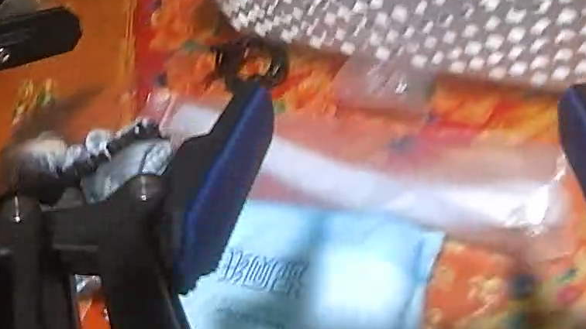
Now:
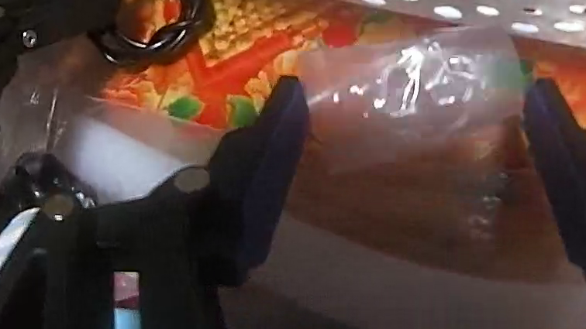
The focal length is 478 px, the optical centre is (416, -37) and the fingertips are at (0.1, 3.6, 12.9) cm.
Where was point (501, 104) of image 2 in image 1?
[417, 105]
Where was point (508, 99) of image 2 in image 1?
[420, 103]
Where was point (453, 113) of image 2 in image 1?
[387, 104]
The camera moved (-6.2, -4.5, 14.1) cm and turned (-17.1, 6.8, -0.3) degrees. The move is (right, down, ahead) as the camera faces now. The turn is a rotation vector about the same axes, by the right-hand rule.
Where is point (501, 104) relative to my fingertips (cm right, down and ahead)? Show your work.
In image 1: (417, 105)
Lens distortion: small
Corrected for the turn = (417, 105) rotated by (17.1, -6.8, 0.3) degrees = (360, -41)
Parallax in y = -41 - 104 = -145 px
Pixels from centre = -41 - (-37) = -4 px
Depth = (focal length * move down - pixels from centre * move ahead) / parallax = (478 * (-4.5) - (-4) * 14.1) / (-145) = (-2151 - (-56.4)) / (-145) = -2094.6 / (-145) = 14.4 cm
Right of the camera: about 2.7 cm
Down from the camera: about 4.4 cm
Offset = (right, down, depth) - fingertips = (2.7, 4.4, 14.4) - (0.1, 3.6, 12.9) = (2.6, 0.8, 1.5) cm
Is that point where the fingertips would close? maybe
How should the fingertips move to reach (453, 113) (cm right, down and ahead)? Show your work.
In image 1: (387, 104)
Lens distortion: small
Corrected for the turn = (387, 104) rotated by (17.1, -6.8, 0.3) degrees = (331, -42)
Parallax in y = -42 - 113 = -155 px
Pixels from centre = -42 - (-37) = -5 px
Depth = (focal length * move down - pixels from centre * move ahead) / parallax = (478 * (-4.5) - (-5) * 14.1) / (-155) = (-2151 - (-70.5)) / (-155) = -2080.5 / (-155) = 13.4 cm
Right of the camera: about 1.1 cm
Down from the camera: about 4.4 cm
Offset = (right, down, depth) - fingertips = (1.1, 4.4, 13.4) - (0.1, 3.6, 12.9) = (1.0, 0.8, 0.5) cm
Is that point where the fingertips would close? yes
